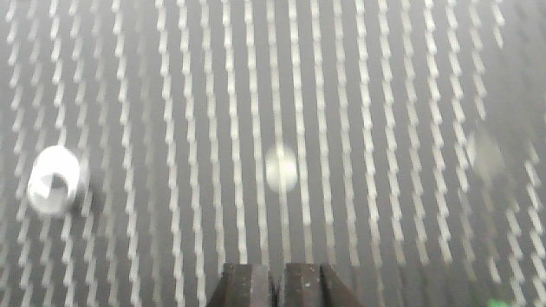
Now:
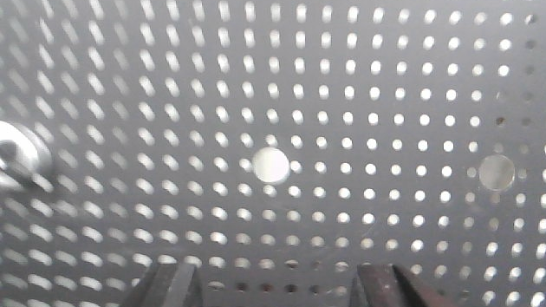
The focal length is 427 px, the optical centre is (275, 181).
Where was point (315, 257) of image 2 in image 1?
[330, 255]
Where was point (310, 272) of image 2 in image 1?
hidden
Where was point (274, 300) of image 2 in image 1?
hidden
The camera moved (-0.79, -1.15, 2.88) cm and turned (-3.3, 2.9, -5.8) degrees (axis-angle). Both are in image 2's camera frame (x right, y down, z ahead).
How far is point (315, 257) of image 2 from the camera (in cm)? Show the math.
Match in image 1: (330, 255)
Lens distortion: small
Corrected for the turn = (330, 255) rotated by (3.3, -2.9, 5.8) degrees = (301, 234)
Shift in y = 234 - 257 = -23 px
Pixels from centre = 234 - 181 = 53 px
Depth = (focal length × move down - pixels from centre × move ahead) / shift = (427 × (-1.15) - 53 × 2.88) / (-23) = (-491.05 - 152.64) / (-23) = -643.69 / (-23) = 28.0 cm
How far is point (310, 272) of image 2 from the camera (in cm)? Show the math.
Match in image 1: hidden, so can't triangulate
Depth by eye ≈ 27.5 cm
